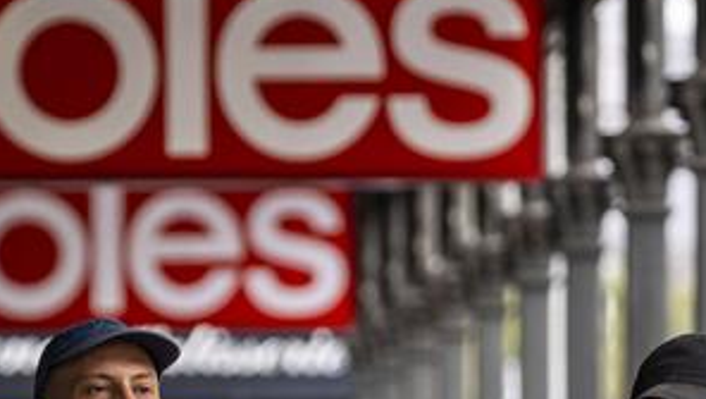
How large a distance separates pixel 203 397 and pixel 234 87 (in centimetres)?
1524

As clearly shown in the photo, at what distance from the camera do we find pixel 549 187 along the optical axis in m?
22.5

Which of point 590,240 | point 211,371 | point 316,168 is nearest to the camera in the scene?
point 316,168

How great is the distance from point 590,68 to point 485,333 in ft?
19.4

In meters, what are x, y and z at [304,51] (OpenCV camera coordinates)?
(-0.19, -0.58, 17.71)

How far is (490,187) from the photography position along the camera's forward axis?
26.9 metres

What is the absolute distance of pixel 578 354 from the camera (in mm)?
21037

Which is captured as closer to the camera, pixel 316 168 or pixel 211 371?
pixel 316 168

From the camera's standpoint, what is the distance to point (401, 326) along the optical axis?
3246 centimetres

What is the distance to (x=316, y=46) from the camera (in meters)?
17.7

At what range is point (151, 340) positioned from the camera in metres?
7.81

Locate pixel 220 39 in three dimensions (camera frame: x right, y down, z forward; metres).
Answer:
(-0.51, -0.62, 17.60)

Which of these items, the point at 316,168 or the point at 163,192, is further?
the point at 163,192

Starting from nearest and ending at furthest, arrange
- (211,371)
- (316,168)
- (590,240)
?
(316,168)
(590,240)
(211,371)

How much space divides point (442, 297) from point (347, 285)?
6436 mm

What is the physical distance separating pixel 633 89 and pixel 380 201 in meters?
15.6

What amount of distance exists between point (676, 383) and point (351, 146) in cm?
1042

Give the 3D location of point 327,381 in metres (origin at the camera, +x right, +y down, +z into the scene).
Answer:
(-0.19, 1.38, 34.49)

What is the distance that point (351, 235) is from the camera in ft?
79.3

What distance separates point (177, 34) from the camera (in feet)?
57.9

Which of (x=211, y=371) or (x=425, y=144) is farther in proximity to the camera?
(x=211, y=371)

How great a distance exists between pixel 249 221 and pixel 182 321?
64cm

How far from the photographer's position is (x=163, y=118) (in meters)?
17.6
